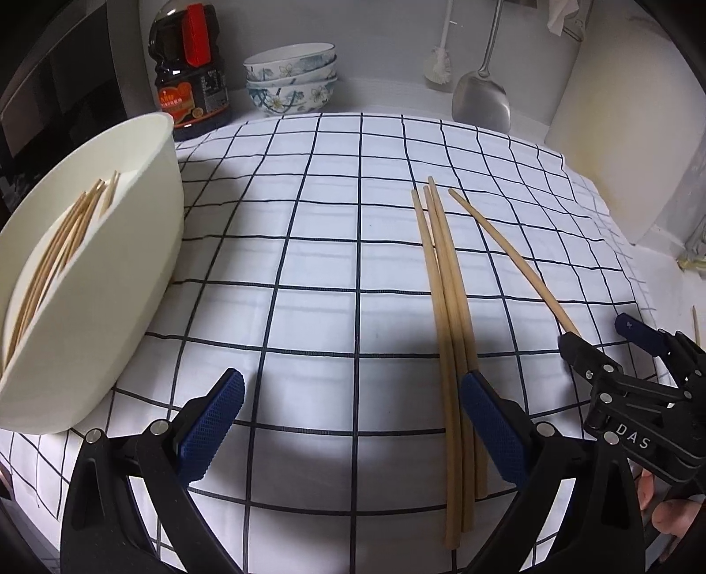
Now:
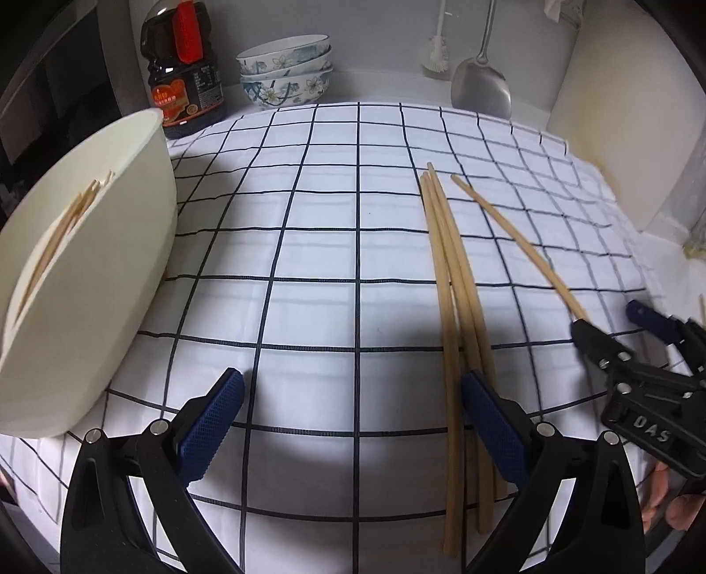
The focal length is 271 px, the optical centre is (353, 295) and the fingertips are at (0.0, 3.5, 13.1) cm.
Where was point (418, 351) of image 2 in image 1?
[415, 358]
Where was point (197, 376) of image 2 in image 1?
[204, 376]
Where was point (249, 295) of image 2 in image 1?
[255, 301]
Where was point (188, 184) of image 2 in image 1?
[193, 188]
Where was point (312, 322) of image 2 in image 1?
[314, 328]
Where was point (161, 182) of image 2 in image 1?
[171, 185]
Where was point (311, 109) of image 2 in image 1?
[315, 118]
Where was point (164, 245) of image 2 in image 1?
[173, 249]
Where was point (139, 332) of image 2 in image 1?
[147, 333]
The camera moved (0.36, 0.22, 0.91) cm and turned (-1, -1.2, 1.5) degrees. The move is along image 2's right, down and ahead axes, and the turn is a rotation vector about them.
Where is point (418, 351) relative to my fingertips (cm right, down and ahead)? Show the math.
In image 1: (415, 358)
Lens distortion: small
Corrected for the turn = (415, 358) rotated by (1, 1.2, -1.5) degrees = (422, 352)
Parallax in x = 422 - 418 = 4 px, too small to triangulate
Depth by eye: about 12.4 cm
Right of the camera: about 3.1 cm
Down from the camera: about 2.7 cm
Offset = (right, down, depth) - fingertips = (3.1, 2.7, 12.4) - (0.0, 3.5, 13.1) = (3.1, -0.8, -0.7) cm
Is that point where the fingertips would close? maybe
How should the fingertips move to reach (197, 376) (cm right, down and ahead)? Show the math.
In image 1: (204, 376)
Lens distortion: too large to triangulate
Depth by eye: about 11.2 cm
Right of the camera: about -7.6 cm
Down from the camera: about 3.9 cm
Offset = (right, down, depth) - fingertips = (-7.6, 3.9, 11.2) - (0.0, 3.5, 13.1) = (-7.6, 0.4, -1.9) cm
Is that point where the fingertips would close? no
